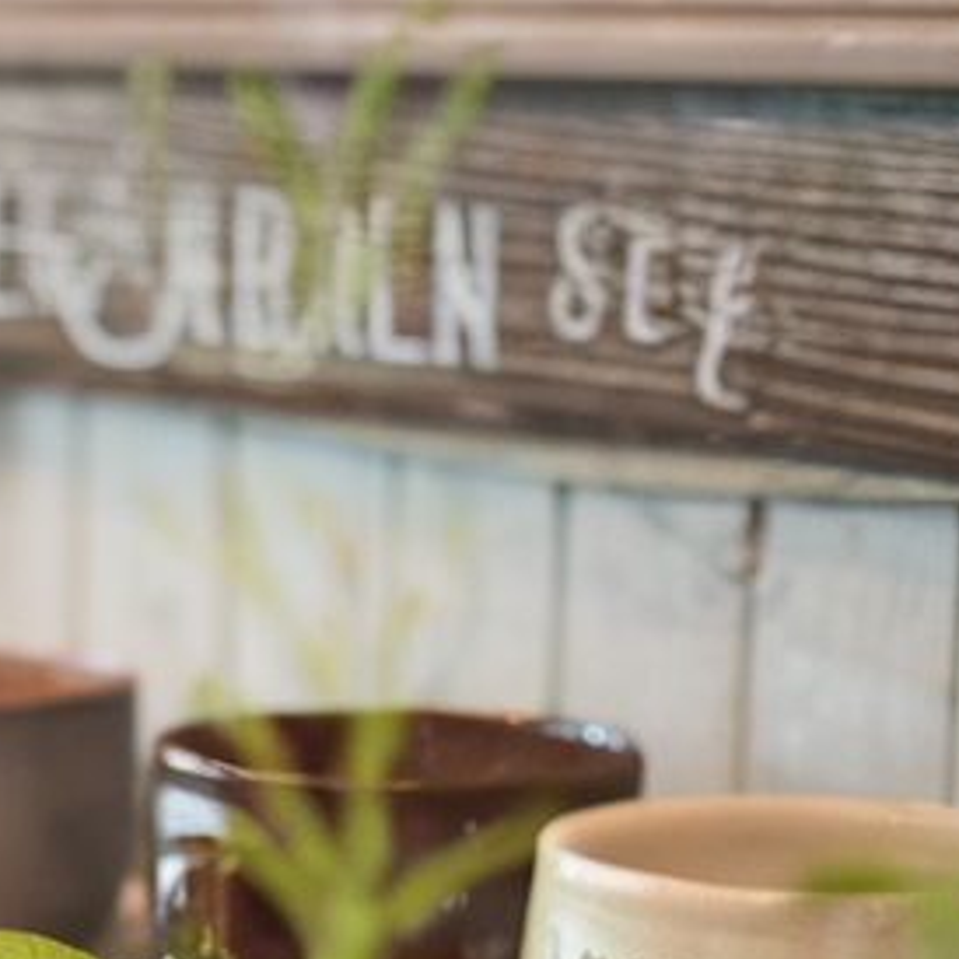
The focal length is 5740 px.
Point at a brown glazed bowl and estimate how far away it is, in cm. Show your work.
Position in the image: (421, 824)
Edge pixels: (152, 838), (638, 792)
Apparent span = √((638 − 152)² + (838 − 792)²) = 488 px
Physical span ≈ 12.2 cm
Depth = focal length × physical span / apparent span = 5740 × 12.2 / 488 = 143.5 cm
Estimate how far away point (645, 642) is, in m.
1.660
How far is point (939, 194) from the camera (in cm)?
150.2
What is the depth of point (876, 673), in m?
1.583
